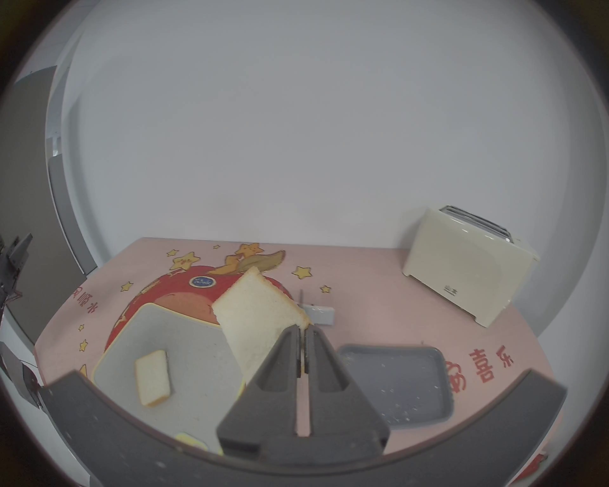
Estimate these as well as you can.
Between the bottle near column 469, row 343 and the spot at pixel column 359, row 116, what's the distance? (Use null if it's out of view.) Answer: null
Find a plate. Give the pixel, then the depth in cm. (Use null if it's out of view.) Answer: column 396, row 383, 15.4 centimeters
